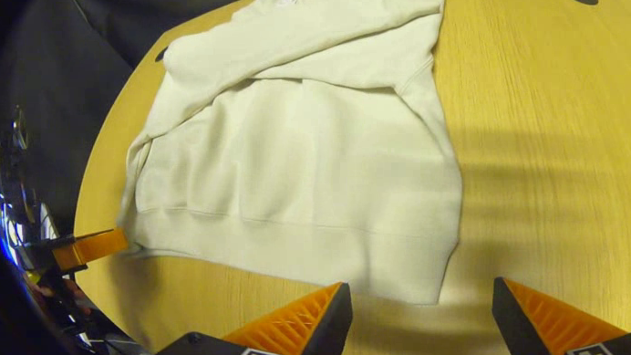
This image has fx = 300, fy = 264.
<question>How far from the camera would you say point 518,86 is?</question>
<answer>213 mm.</answer>
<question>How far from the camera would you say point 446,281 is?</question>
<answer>180 mm.</answer>
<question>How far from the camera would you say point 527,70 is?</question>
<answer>215 mm.</answer>
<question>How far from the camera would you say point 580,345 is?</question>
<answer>54 mm.</answer>
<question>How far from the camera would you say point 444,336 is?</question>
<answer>164 mm.</answer>
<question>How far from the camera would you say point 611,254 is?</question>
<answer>126 mm.</answer>
